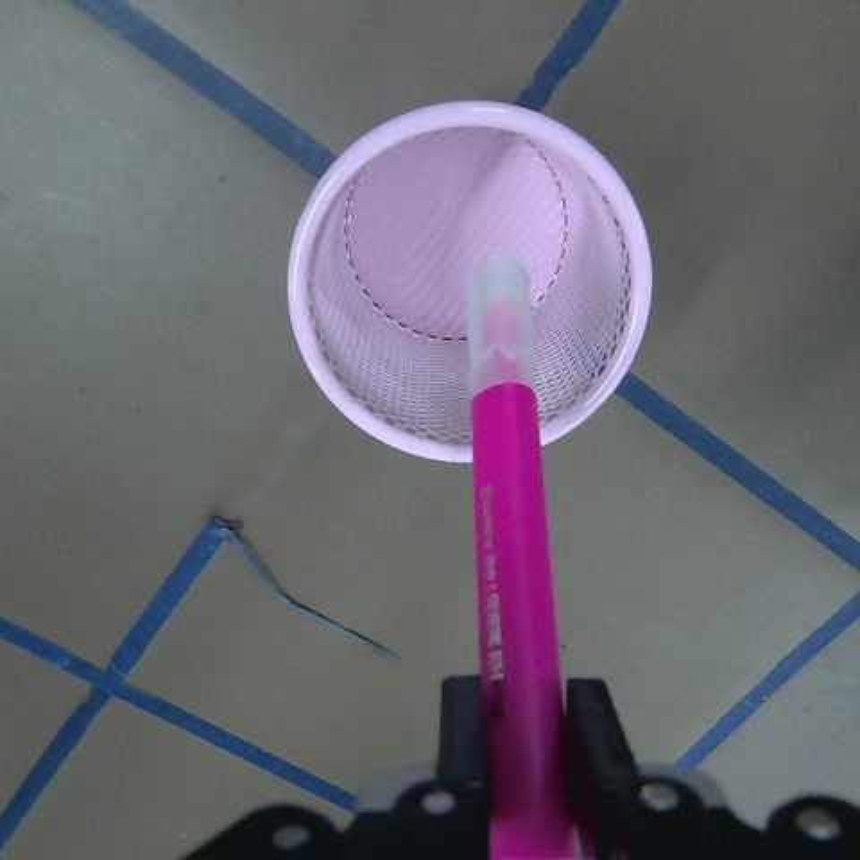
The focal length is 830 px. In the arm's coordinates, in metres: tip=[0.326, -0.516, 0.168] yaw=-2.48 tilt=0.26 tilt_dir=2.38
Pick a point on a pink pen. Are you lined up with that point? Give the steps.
Pink pen: pixel (533, 825)
Going straight down, the gripper lands at: (525, 735)
Error right in the picture ≈ -0.002 m
Error up in the picture ≈ 0.001 m
Picture right, in the arm's axes = (cos(yaw), sin(yaw)) = (cos(-2.48), sin(-2.48)) = (-0.789, -0.614)
Picture up, in the arm's axes = (-sin(yaw), cos(yaw)) = (0.614, -0.789)
Move = error right · picture right + error up · picture up = -0.002 · (-0.789, -0.614) + 0.001 · (0.614, -0.789) = (0.002, 0.000) m
New position = tip + move = (0.326, -0.516) + (0.002, 0.000) = (0.328, -0.516) m
Length of the move = √(0.002² + 0.000²) = 0.002 m
Lined up (within 0.02 m)? 0.002 < 0.02, so yes
